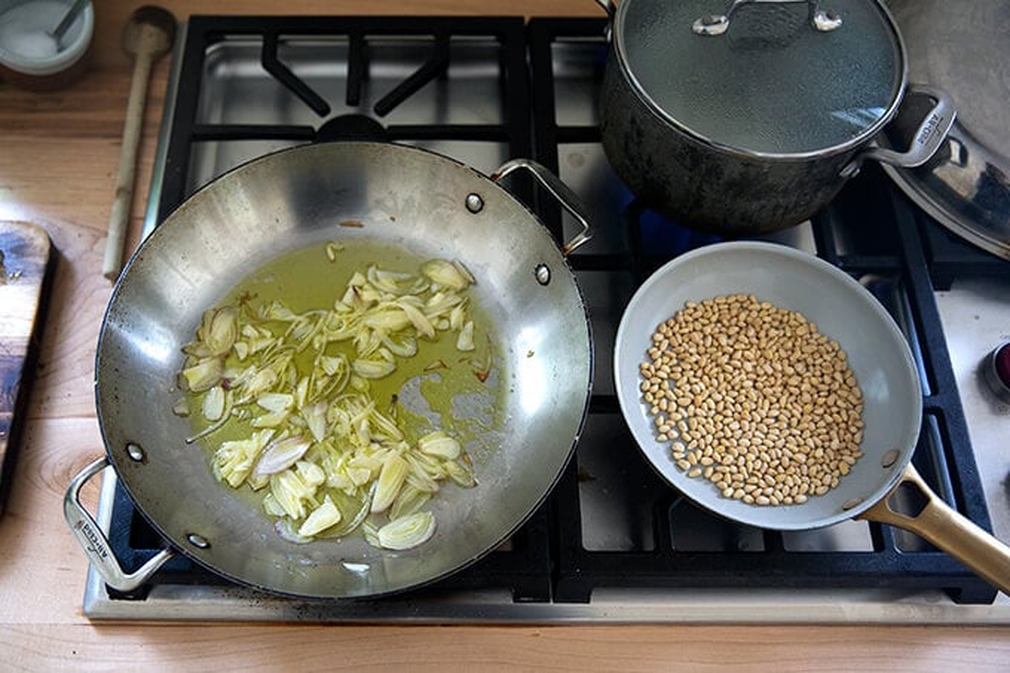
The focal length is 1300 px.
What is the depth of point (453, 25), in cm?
105.4
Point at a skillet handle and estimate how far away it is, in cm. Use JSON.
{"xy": [101, 541], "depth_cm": 81.3}
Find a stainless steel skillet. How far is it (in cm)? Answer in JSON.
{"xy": [311, 219], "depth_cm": 100.3}
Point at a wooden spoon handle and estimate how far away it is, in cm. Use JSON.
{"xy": [128, 167], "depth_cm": 99.8}
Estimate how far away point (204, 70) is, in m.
1.055
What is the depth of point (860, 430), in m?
0.908
